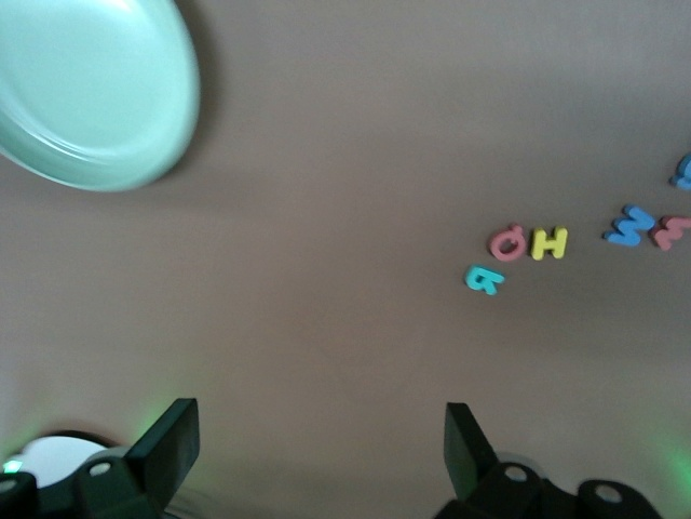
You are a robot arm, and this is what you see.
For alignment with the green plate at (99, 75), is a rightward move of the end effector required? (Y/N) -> N
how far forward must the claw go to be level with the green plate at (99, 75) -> That'd be 183 mm.
